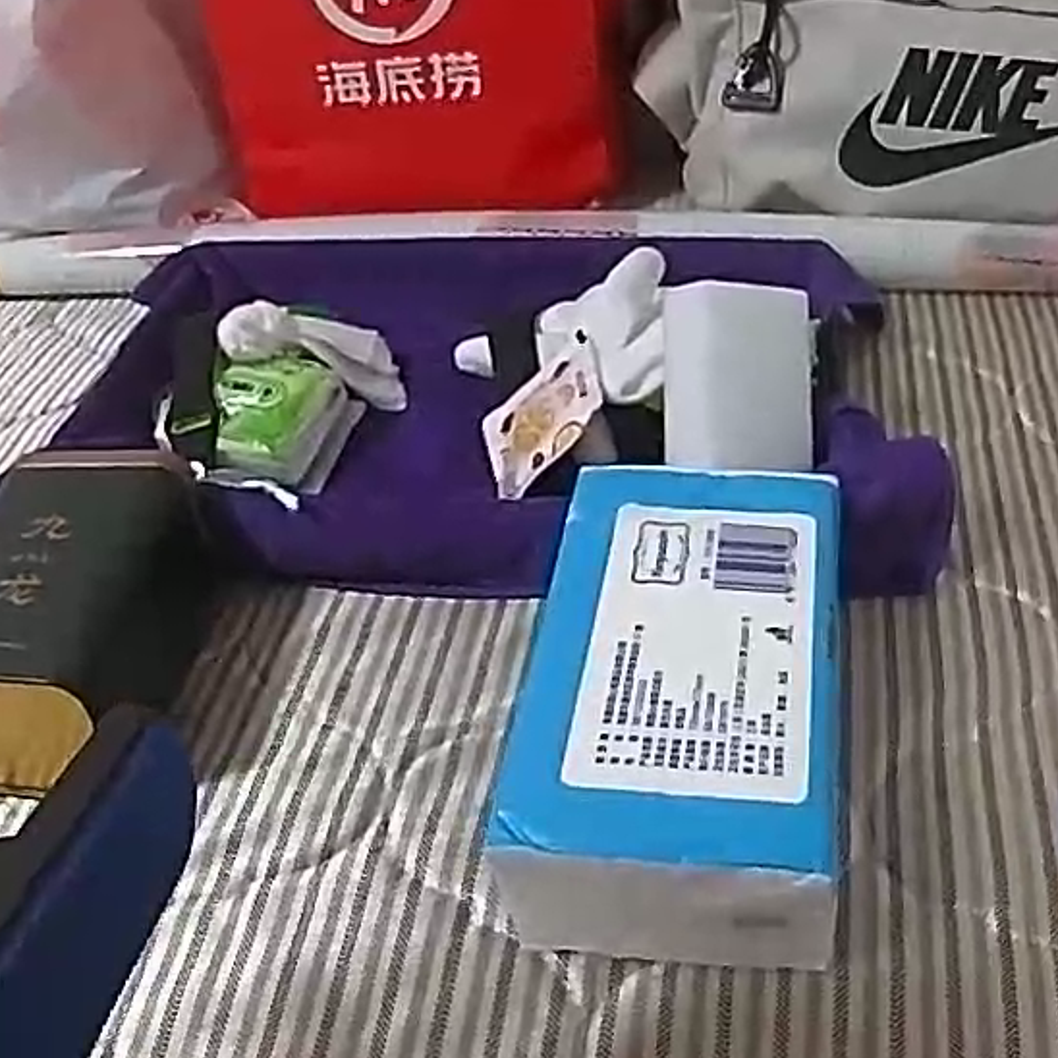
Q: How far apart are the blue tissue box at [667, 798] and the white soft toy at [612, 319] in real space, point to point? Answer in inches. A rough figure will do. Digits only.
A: 10
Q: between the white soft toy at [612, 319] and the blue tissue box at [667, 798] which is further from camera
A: white soft toy
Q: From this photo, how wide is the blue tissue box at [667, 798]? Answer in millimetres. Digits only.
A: 89
